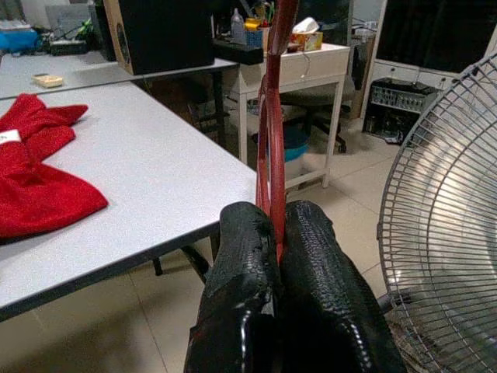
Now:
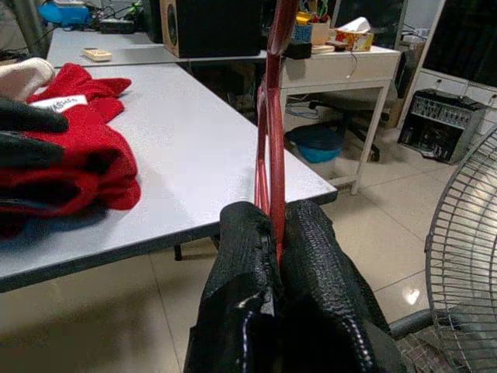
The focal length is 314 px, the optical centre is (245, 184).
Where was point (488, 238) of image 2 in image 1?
[423, 221]
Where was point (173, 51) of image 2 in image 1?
[127, 69]
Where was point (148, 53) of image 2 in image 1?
[102, 73]
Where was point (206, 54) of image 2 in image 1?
[160, 68]
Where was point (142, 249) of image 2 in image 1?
[99, 275]
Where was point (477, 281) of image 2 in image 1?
[419, 261]
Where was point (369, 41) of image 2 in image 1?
[319, 40]
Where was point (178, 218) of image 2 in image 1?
[132, 241]
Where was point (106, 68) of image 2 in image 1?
[58, 94]
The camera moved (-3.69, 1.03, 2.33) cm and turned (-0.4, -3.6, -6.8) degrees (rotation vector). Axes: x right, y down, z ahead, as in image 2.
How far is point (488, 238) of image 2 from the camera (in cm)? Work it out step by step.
In image 1: (423, 221)
Lens distortion: small
Corrected for the turn = (423, 221) rotated by (0.4, 3.6, 6.8) degrees = (444, 243)
Parallax in x = 444 - 488 = -44 px
Pixels from centre = 444 - 245 = 199 px
Depth = (focal length × move right - pixels from centre × move ahead) / parallax = (314 × (-3.69) - 199 × 2.33) / (-44) = (-1158.66 - 463.67) / (-44) = -1622.33 / (-44) = 36.9 cm
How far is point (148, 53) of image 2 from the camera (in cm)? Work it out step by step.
In image 1: (102, 73)
Lens distortion: small
Corrected for the turn = (102, 73) rotated by (0.4, 3.6, 6.8) degrees = (139, 59)
Parallax in x = 139 - 148 = -9 px, too small to triangulate
Depth ≈ 100.1 cm
